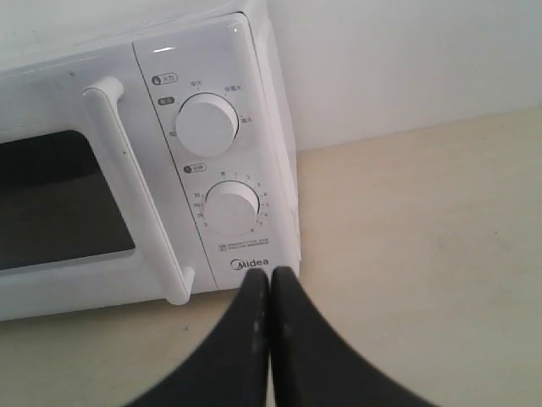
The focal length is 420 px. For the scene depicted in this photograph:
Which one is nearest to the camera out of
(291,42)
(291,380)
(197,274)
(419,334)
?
(291,380)

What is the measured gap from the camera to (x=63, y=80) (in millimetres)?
307

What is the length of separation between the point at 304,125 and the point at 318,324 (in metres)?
0.600

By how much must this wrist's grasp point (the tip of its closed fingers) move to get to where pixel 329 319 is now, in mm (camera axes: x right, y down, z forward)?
(53, 86, 249)

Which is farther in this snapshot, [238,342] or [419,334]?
[419,334]

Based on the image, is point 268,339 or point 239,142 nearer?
point 268,339

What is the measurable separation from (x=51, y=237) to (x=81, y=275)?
0.149 ft

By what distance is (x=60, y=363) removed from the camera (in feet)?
1.295

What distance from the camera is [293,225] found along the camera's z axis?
0.389 meters

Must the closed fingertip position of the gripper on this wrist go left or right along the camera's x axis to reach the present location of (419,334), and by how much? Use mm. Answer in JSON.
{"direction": "right", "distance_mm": 120}

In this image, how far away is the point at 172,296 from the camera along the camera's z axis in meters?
0.363

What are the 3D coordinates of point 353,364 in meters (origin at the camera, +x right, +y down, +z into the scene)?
(0.014, 0.030, 0.071)

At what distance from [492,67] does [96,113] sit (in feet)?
1.838

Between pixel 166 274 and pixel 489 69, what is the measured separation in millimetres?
539

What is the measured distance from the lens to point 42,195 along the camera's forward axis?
0.368 meters

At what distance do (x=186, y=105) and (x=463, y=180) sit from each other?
1.218 feet

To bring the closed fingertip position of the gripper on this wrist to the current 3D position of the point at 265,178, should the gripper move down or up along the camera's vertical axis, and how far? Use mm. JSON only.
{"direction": "up", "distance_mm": 38}

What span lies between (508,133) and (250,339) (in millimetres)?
625

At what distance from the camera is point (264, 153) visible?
1.078 ft

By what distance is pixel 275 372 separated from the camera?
0.327 ft

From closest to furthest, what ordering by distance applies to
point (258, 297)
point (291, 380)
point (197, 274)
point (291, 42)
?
1. point (291, 380)
2. point (258, 297)
3. point (197, 274)
4. point (291, 42)

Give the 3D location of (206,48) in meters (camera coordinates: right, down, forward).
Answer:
(-0.044, -0.095, 0.290)

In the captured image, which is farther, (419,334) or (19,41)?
(19,41)

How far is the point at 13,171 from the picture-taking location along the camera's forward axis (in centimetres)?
35.6

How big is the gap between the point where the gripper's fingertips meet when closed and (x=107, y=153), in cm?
21.9

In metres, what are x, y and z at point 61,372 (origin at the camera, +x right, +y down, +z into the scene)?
(-0.190, 0.170, 0.384)

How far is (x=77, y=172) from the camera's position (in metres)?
0.352
